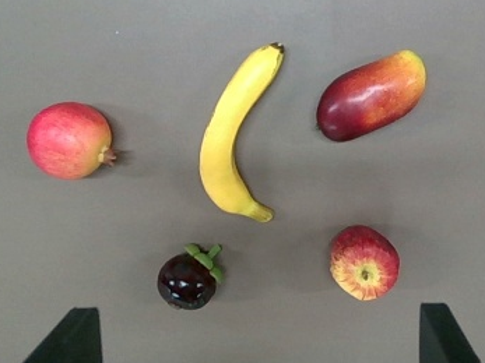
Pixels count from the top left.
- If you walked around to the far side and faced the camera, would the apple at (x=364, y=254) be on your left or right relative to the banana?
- left
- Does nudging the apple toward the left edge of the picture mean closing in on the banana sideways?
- yes
